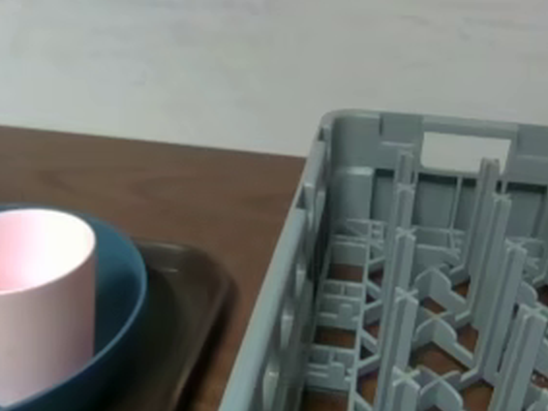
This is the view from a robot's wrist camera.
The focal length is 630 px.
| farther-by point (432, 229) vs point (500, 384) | 7.4 inches |
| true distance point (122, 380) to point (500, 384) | 7.8 inches |
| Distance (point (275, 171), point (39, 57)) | 10.7 inches |
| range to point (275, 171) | 23.6 inches |
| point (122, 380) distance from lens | 13.5 inches |
